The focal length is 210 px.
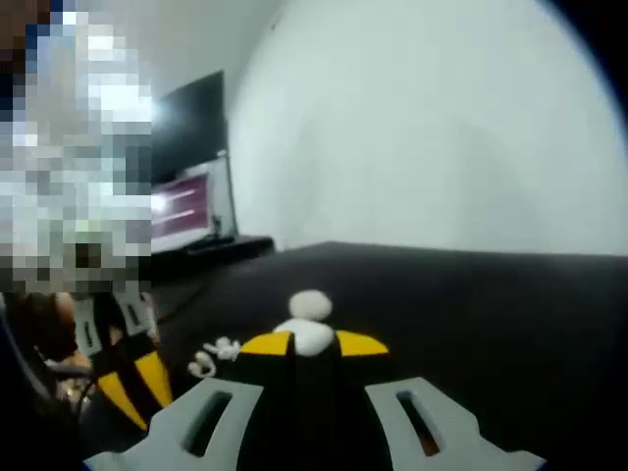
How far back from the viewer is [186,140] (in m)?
0.59

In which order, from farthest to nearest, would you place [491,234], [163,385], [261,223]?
1. [261,223]
2. [491,234]
3. [163,385]

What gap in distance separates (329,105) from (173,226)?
746 mm

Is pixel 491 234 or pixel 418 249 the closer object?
pixel 491 234

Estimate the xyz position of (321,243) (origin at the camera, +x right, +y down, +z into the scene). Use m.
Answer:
(0.030, 0.025, 0.832)

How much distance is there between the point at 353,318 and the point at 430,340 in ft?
0.32

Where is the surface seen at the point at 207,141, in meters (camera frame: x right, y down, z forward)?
(-0.358, -0.323, 0.584)

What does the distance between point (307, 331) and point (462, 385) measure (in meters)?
0.14

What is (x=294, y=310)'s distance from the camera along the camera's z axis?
240 mm

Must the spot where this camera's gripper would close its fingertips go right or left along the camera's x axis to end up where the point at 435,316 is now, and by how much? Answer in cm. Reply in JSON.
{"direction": "right", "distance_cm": 12.1}

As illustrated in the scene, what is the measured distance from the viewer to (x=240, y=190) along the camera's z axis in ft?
5.67

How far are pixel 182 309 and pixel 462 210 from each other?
0.62 m

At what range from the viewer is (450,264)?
328 millimetres

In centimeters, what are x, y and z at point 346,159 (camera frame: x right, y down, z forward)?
(11.4, -27.0, 67.8)

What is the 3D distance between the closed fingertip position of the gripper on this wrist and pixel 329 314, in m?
0.12

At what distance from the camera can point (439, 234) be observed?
46.5 centimetres

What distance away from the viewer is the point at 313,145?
0.81 meters

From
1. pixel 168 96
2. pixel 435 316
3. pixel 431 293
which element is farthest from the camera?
pixel 168 96

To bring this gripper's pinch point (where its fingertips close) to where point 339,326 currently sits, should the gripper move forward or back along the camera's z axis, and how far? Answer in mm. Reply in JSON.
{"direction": "forward", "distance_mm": 87}

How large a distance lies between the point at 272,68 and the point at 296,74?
0.34 m

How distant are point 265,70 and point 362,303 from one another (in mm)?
1453

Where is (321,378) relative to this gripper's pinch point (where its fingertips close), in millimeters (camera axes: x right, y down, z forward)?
(-5, 56, 10)

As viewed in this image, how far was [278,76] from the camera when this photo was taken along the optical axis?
2.985 ft

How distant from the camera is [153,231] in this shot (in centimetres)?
65.1

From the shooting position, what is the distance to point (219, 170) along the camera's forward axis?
6.278 ft

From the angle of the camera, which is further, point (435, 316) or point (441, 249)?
point (441, 249)

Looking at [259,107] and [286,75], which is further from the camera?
[259,107]
